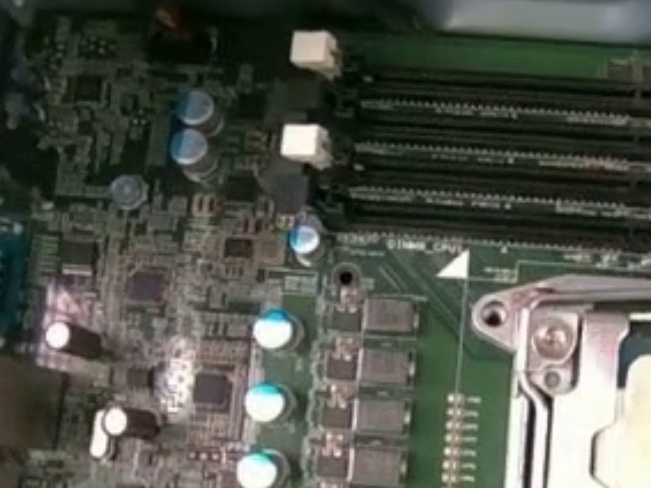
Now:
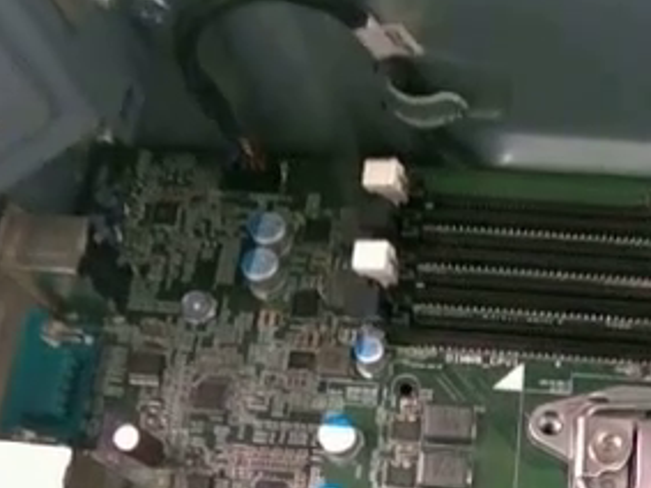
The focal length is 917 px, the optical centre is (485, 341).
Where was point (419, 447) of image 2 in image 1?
[360, 340]
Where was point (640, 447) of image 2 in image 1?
[585, 341]
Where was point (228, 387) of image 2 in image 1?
[164, 277]
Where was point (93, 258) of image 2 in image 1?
[6, 147]
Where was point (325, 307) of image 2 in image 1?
[261, 191]
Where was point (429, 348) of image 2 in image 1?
[370, 234]
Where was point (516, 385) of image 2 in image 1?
[460, 273]
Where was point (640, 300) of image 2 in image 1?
[593, 182]
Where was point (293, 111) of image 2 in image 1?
out of view
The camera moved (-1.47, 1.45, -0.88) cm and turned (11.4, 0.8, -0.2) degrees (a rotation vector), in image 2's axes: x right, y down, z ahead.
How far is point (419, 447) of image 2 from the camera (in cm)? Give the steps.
In image 1: (360, 340)
Lens distortion: small
Corrected for the turn = (360, 340) rotated by (-11.4, -0.8, 0.2) degrees = (344, 525)
Shift in y = 525 - 447 = 78 px
Pixels from centre = 525 - 341 = 184 px
Depth = (focal length * move down - pixels from centre * move ahead) / shift = (917 * 1.45 - 184 * (-0.88)) / 78 = (1329.65 - (-161.92)) / 78 = 1491.57 / 78 = 19.1 cm
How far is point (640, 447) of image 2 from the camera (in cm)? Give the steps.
In image 1: (585, 341)
Lens distortion: small
Corrected for the turn = (585, 341) rotated by (-11.4, -0.8, 0.2) degrees = (574, 526)
Shift in y = 526 - 447 = 79 px
Pixels from centre = 526 - 341 = 185 px
Depth = (focal length * move down - pixels from centre * move ahead) / shift = (917 * 1.45 - 185 * (-0.88)) / 79 = (1329.65 - (-162.8)) / 79 = 1492.45 / 79 = 18.9 cm
